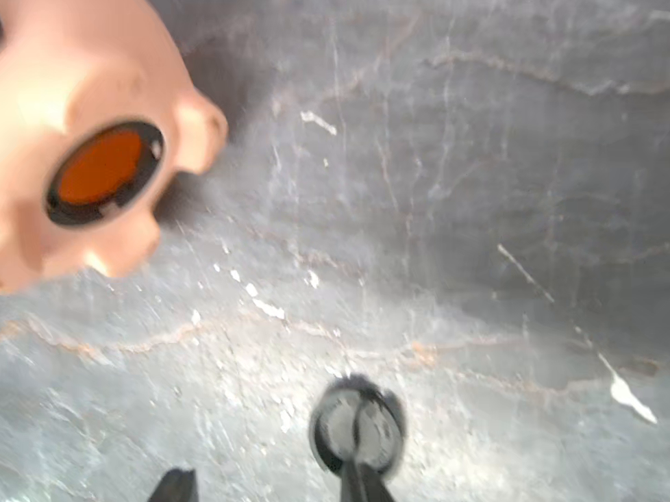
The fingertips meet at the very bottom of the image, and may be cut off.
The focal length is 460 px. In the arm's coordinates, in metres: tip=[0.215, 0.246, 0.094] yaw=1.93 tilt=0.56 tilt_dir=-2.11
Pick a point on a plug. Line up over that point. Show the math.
Plug: at (357, 421)
Where the gripper would land: (365, 360)
Error right in the image ~ -0.002 m
Error up in the image ~ -0.023 m
Image right, in the arm's axes = (cos(yaw), sin(yaw)) = (cos(1.93), sin(1.93)) = (-0.352, 0.936)
Image up, in the arm's axes = (-sin(yaw), cos(yaw)) = (-0.936, -0.352)
Move = error right * image right + error up * image up = -0.002 * (-0.352, 0.936) + (-0.023) * (-0.936, -0.352) = (0.022, 0.006) m
Goal = tip + move = (0.215, 0.246) + (0.022, 0.006) = (0.237, 0.252) m
Distance to move = sqrt(0.022**2 + 0.006**2) = 0.023 m
Already lined up (within 0.02 m)? 0.023 >= 0.02, so no
